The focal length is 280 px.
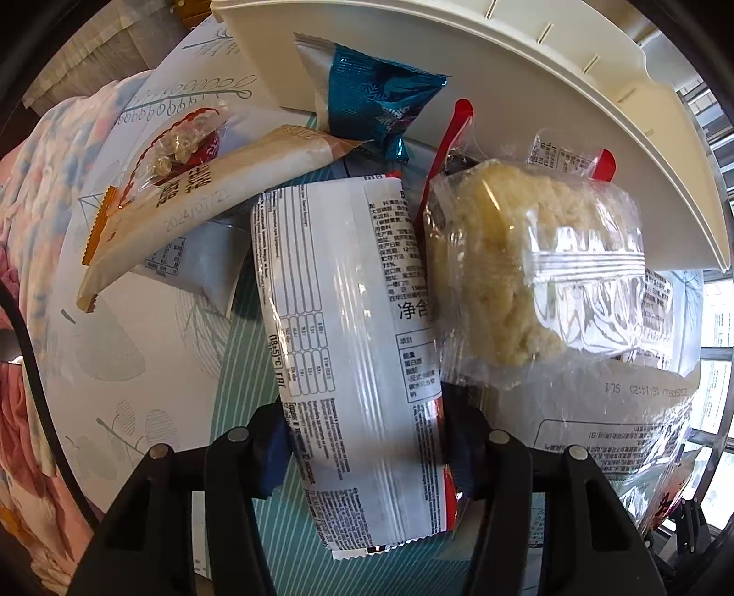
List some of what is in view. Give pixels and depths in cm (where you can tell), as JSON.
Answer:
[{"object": "beige bar", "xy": [197, 197], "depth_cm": 8.4}, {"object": "floral cloth", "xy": [28, 229]}, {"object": "long white snack pack", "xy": [349, 349], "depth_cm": 8.4}, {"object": "blue foil sachet", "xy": [376, 106]}, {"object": "white basket", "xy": [505, 74]}, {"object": "small clear candy bag", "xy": [179, 142]}]

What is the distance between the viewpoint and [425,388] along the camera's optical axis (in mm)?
85

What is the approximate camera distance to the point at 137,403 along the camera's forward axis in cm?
12.4

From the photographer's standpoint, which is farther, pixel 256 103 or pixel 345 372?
pixel 256 103

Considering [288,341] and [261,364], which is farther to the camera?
[261,364]

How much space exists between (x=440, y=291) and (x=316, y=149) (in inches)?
2.73

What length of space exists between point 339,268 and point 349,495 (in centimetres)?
7.6

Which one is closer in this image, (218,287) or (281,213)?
(281,213)

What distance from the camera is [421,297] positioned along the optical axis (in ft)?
0.276

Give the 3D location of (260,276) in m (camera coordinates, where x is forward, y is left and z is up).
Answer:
(0.086, 0.034, 0.011)

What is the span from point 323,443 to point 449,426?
0.136 feet

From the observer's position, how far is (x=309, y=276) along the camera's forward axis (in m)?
0.084

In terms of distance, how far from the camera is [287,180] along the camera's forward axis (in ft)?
0.312

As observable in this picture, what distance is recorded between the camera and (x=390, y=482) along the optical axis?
8.3 cm

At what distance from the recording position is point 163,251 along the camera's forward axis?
0.128 metres

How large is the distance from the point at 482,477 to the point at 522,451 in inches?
0.55

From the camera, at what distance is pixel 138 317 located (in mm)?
126

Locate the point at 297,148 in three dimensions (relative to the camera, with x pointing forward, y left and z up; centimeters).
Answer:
(9.2, 2.5, 6.2)
